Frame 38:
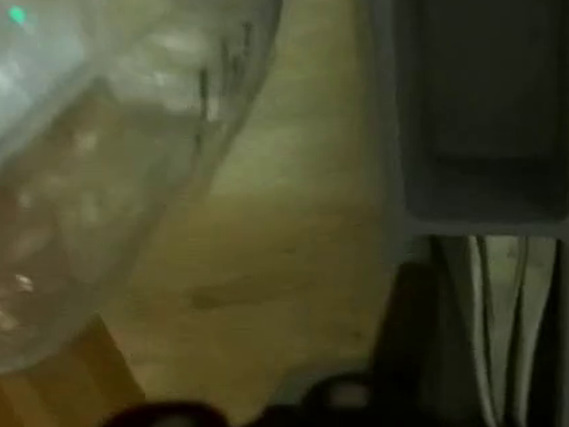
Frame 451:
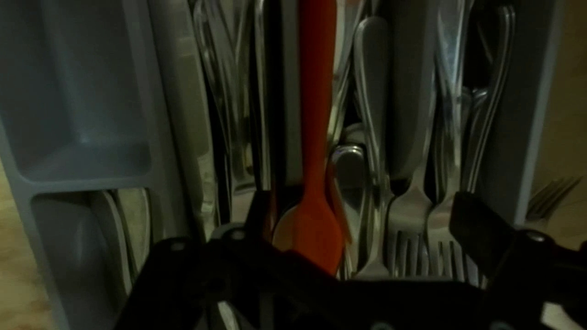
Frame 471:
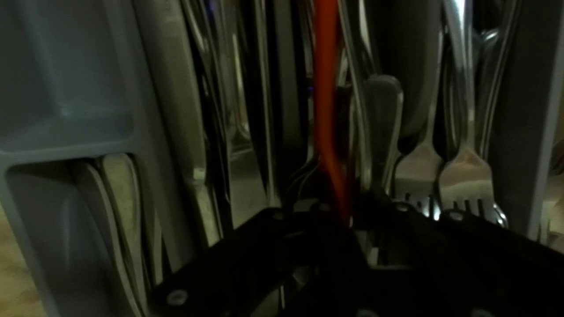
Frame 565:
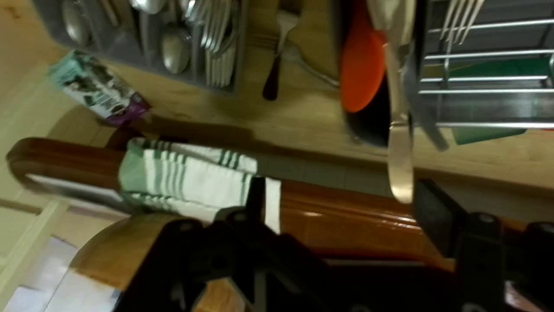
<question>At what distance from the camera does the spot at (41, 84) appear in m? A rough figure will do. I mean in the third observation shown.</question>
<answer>0.16 m</answer>
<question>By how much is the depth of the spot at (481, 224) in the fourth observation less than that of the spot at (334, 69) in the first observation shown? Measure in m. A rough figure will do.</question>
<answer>0.26 m</answer>
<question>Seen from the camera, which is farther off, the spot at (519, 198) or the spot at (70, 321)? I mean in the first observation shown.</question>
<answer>The spot at (519, 198)</answer>
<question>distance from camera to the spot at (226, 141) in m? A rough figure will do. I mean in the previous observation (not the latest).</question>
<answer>0.15 m</answer>
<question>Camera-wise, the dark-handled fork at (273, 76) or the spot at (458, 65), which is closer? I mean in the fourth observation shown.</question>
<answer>The spot at (458, 65)</answer>
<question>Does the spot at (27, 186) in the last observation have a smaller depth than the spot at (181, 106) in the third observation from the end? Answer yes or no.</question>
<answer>No</answer>
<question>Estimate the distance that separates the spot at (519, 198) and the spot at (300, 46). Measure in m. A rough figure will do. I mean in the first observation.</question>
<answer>0.10 m</answer>
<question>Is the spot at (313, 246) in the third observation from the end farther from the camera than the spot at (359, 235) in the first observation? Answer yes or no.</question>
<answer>No</answer>
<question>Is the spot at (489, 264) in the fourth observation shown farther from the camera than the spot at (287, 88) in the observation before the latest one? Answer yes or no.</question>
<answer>No</answer>
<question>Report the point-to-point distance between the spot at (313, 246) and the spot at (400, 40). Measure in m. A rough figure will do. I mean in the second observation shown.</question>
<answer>0.12 m</answer>
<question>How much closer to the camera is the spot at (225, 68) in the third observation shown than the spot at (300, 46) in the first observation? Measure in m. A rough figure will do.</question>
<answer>0.24 m</answer>
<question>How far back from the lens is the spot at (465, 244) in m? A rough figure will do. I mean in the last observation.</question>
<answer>0.10 m</answer>
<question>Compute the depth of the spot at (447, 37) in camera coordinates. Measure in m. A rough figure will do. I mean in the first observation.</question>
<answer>0.35 m</answer>
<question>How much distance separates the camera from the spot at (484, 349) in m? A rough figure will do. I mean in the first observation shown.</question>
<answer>0.40 m</answer>
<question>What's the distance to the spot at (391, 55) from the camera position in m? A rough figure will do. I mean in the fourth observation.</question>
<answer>0.20 m</answer>
